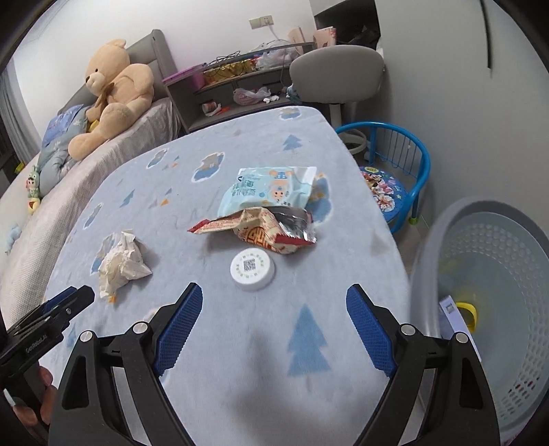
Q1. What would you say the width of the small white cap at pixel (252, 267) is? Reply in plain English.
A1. Around 3.7 centimetres across.

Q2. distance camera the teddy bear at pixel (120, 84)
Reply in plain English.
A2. Around 86.0 centimetres.

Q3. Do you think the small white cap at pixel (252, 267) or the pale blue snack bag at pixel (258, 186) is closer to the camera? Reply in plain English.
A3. Pretty sure it's the small white cap.

